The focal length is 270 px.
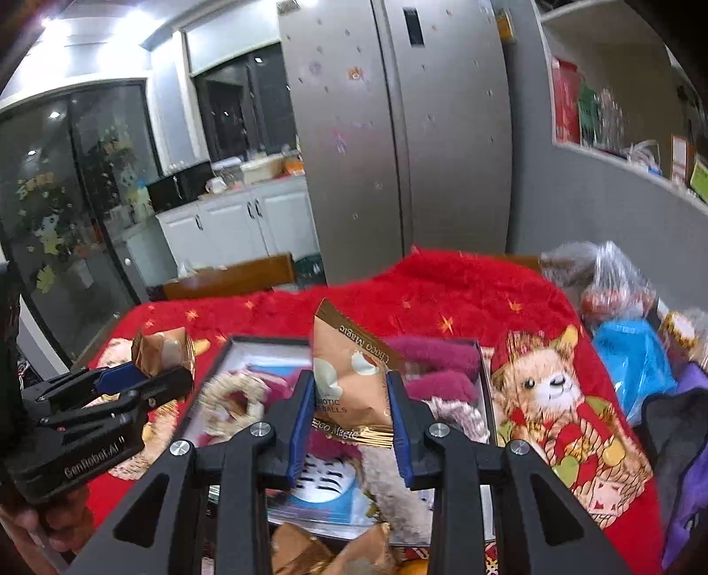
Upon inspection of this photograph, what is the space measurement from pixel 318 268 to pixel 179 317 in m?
1.159

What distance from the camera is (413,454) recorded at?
6.9 cm

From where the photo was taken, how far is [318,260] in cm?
164.8

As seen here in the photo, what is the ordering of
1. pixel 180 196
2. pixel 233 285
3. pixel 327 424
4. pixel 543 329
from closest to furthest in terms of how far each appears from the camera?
pixel 327 424
pixel 543 329
pixel 233 285
pixel 180 196

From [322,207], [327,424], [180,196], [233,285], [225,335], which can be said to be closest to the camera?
[327,424]

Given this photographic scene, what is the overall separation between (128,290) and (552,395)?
7.377 feet

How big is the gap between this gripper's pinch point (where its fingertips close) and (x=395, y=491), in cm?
10.2

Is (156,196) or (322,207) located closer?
(322,207)

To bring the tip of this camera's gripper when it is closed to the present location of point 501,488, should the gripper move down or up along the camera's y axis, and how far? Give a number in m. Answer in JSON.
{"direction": "down", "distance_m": 0.018}

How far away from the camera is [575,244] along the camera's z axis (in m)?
0.409

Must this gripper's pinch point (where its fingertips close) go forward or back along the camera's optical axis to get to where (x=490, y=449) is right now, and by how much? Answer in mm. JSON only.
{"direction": "back", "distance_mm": 60}

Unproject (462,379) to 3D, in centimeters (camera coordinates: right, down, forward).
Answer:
(11.0, 7.1, 23.9)

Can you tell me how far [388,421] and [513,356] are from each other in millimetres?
253

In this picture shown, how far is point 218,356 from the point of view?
1.038ft

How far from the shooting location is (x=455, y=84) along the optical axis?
72.8 centimetres

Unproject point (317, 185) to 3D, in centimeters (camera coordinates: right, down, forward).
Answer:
(-13.3, -51.5, 107.7)

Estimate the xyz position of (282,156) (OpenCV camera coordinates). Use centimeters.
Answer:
(-43.7, -99.1, 158.0)

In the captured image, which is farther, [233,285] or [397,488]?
[233,285]

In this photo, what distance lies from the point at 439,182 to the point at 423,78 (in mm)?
456

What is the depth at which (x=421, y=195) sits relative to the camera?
1048 mm

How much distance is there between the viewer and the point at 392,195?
107.0 cm

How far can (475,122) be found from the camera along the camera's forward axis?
0.813 metres

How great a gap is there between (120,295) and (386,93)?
2.051m

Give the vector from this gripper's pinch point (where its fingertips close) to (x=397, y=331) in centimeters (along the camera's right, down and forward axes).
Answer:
(6.5, -0.2, 23.4)

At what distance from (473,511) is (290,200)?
1.678 metres

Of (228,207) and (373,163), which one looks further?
(228,207)

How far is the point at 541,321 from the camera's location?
1.027ft
